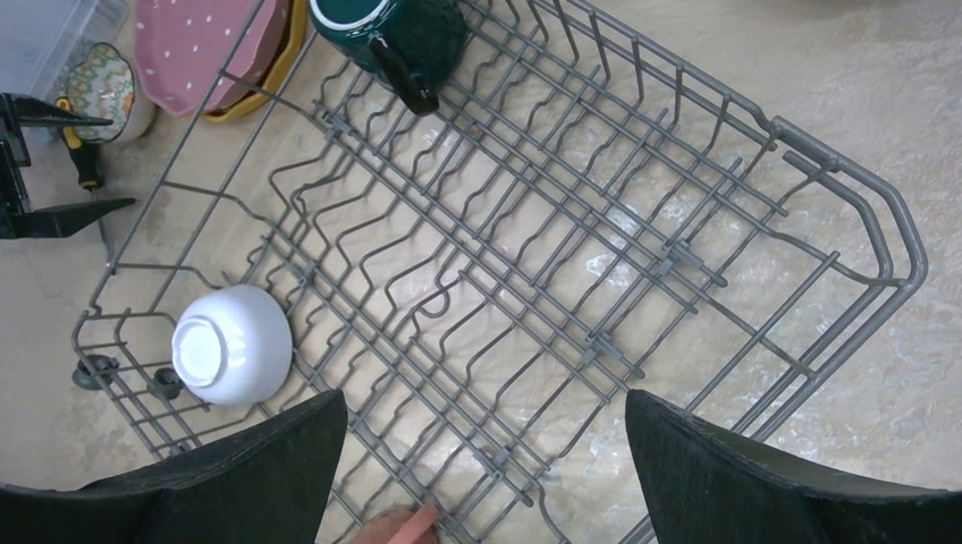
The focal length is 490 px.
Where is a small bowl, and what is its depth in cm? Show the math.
Position in the image: (231, 345)
Edge pixels: (171, 345), (292, 345)
Span in pixels = 292 - 171 = 121 px
Physical span ≈ 10.1 cm
Distance from the camera = focal length * physical span / span in pixels = 490 * 10.1 / 121 = 40.9 cm
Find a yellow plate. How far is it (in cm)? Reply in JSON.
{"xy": [281, 61], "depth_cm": 43.1}
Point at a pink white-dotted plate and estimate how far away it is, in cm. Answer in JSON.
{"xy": [185, 28], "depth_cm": 46.4}
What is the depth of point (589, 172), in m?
0.362
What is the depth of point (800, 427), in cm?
31.9
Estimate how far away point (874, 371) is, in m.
0.306
